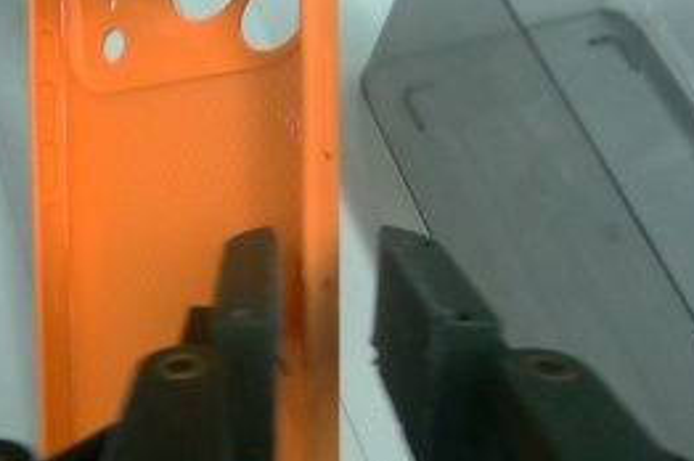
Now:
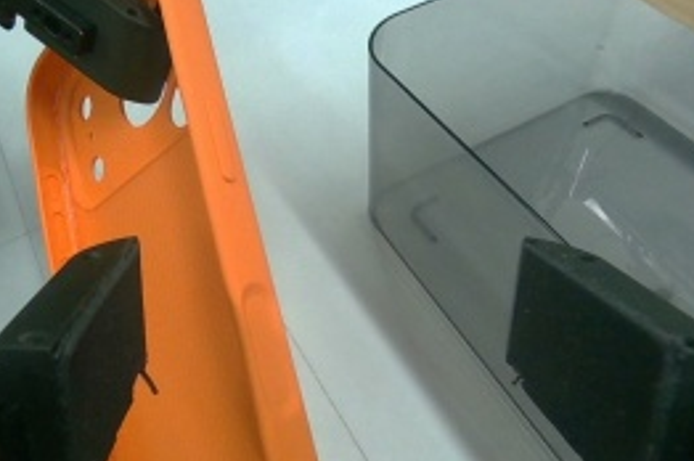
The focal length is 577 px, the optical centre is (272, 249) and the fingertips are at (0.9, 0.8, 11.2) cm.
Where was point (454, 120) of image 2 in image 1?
[472, 3]
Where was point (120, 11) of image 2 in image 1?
out of view
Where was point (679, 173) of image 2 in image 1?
[658, 117]
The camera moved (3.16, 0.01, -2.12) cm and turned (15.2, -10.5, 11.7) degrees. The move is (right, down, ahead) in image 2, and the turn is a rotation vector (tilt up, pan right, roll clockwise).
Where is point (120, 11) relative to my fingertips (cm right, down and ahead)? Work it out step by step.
In image 1: out of view, so can't triangulate
Estimated depth: about 14.2 cm
Right of the camera = (x - centre x) * depth / focal length = (120 - 272) * 14.2 / 577 = -3.7 cm
Down from the camera = (y - centre y) * depth / focal length = (11 - 249) * 14.2 / 577 = -5.9 cm
From the fingertips = (right, down, depth) - fingertips = (-3.7, -5.9, 14.2) - (0.9, 0.8, 11.2) = (-4.6, -6.7, 3.0) cm
Would closing now pinch that exact spot? no
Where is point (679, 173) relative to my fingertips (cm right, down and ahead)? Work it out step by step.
In image 1: (658, 117)
Lens distortion: small
Corrected for the turn = (658, 117) rotated by (-15.2, 10.5, -11.7) degrees = (785, 170)
Shift in x = 785 - 679 = 106 px
Pixels from centre = 785 - 272 = 513 px
Depth = (focal length * move right - pixels from centre * move ahead) / shift = (577 * 3.16 - 513 * (-2.12)) / 106 = (1823.32 - (-1087.56)) / 106 = 2910.88 / 106 = 27.5 cm
Right of the camera: about 19.6 cm
Down from the camera: about -3.7 cm
From the fingertips = (right, down, depth) - fingertips = (19.6, -3.7, 27.5) - (0.9, 0.8, 11.2) = (18.7, -4.5, 16.3) cm
Would closing now pinch that exact spot? no
